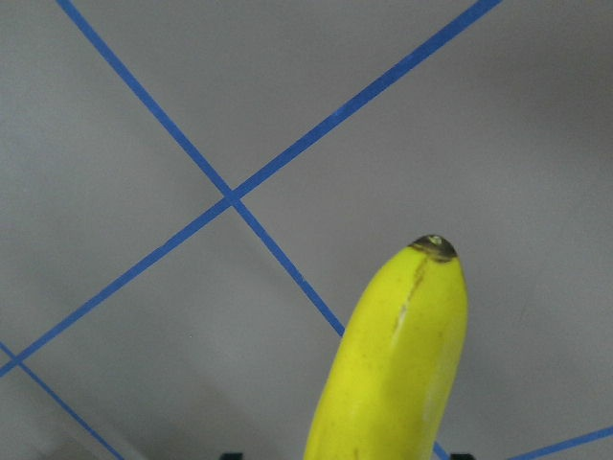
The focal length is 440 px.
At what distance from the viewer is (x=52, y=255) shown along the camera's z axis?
478 mm

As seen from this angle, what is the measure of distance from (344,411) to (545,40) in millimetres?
293

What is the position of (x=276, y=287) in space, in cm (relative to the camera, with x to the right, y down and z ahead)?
(-3.0, 5.8, 43.6)

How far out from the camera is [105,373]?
0.539 metres

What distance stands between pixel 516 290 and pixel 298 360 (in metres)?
0.226

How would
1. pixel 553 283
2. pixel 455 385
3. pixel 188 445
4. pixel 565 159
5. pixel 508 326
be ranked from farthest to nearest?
1. pixel 188 445
2. pixel 455 385
3. pixel 508 326
4. pixel 553 283
5. pixel 565 159

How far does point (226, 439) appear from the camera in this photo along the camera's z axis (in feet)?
1.781

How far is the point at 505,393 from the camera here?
0.431 m

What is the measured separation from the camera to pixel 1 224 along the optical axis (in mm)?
474

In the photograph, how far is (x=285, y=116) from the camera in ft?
1.196

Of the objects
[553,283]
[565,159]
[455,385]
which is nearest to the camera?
[565,159]

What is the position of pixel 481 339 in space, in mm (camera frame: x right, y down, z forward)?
(163, 104, 412)

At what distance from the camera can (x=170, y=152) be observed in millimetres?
399

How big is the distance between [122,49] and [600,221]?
41.3 centimetres

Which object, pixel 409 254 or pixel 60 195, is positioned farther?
pixel 60 195

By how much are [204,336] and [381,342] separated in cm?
36.8

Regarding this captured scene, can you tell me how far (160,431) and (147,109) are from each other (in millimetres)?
406

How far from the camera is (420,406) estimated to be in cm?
14.6

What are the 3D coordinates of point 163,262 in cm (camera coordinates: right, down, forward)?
(-14.6, 3.4, 45.1)

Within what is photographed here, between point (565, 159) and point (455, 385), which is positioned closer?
point (565, 159)

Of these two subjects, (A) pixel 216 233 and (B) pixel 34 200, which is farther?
(B) pixel 34 200

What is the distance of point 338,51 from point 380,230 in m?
0.152

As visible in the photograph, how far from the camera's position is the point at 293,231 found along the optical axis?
1.334 ft
